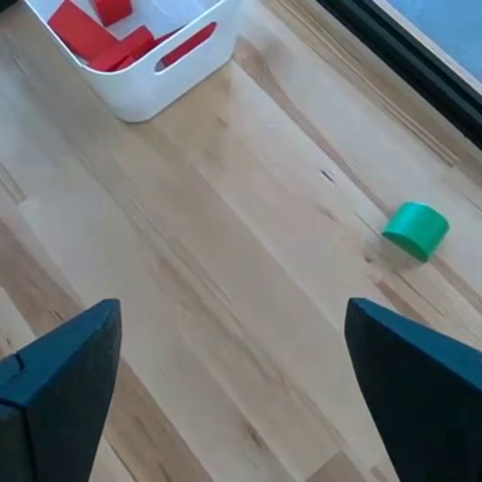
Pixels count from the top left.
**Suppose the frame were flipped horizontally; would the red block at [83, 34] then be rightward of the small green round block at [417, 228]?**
Yes.

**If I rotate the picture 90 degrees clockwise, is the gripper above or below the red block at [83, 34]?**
Below.

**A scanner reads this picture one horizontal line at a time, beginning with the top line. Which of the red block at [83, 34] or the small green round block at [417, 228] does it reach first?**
The red block.

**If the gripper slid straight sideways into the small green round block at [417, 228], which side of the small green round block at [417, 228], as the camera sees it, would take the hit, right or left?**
Left.

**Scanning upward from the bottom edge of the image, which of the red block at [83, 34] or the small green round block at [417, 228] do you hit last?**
The red block.

